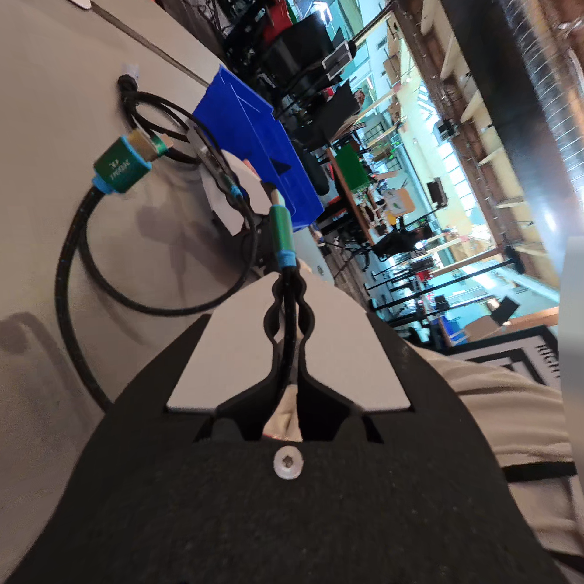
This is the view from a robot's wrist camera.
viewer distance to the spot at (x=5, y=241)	7.4 inches
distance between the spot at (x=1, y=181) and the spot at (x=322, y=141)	84.8 inches
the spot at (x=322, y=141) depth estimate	77.8 inches
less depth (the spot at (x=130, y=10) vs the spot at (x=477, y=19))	The spot at (x=130, y=10)
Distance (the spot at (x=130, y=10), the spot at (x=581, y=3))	182.8 inches
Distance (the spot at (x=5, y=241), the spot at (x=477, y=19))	196.9 inches
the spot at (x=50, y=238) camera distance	8.3 inches
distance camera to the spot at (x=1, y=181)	7.9 inches
